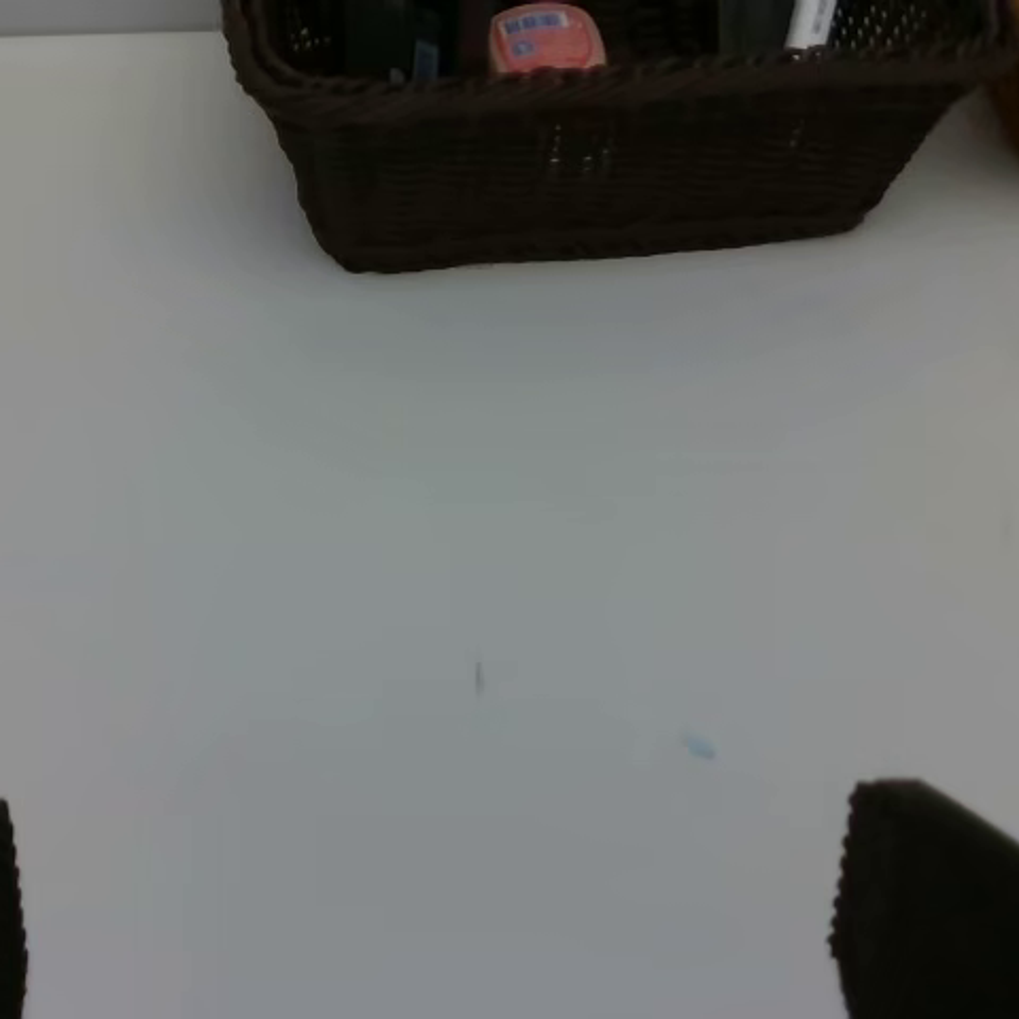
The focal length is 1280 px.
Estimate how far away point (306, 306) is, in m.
0.38
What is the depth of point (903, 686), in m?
0.30
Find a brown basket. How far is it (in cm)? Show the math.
Location: (595, 160)
Endpoints: (279, 135), (924, 135)
Size in pixels = 924 - 279 = 645 px
True size ≈ 17.7 cm
Distance from the camera = focal length × true size / size in pixels = 1280 × 17.7 / 645 = 35.1 cm
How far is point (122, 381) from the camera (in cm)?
35.6
